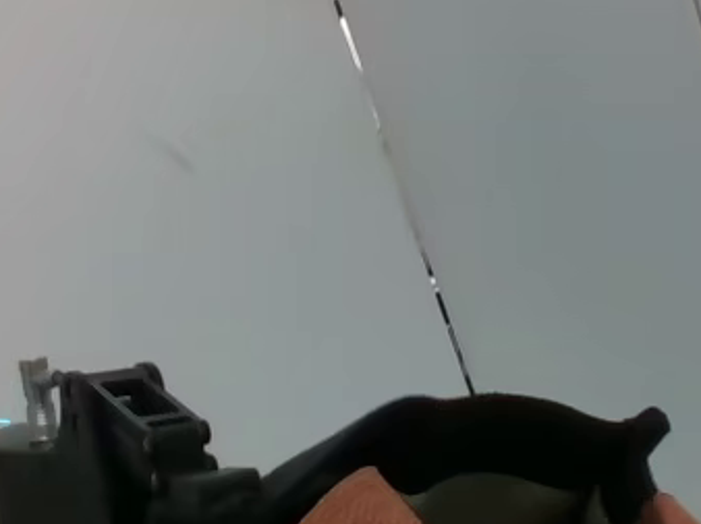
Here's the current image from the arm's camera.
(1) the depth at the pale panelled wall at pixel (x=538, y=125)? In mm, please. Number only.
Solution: 835
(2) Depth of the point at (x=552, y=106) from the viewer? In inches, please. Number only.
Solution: 32.1
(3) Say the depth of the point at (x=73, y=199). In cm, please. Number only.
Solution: 91.4
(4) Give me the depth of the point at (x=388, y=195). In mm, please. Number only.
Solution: 1010
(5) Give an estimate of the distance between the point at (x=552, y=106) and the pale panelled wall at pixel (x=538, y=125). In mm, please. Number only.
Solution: 23
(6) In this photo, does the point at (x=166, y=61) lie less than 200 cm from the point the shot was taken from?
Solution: yes
